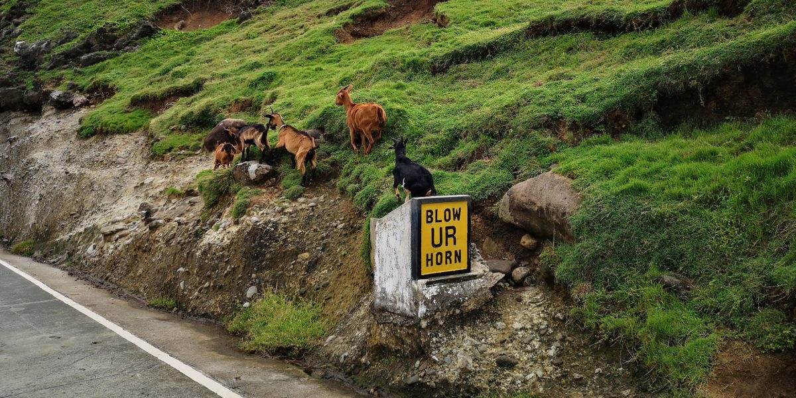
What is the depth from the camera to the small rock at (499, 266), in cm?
721.5
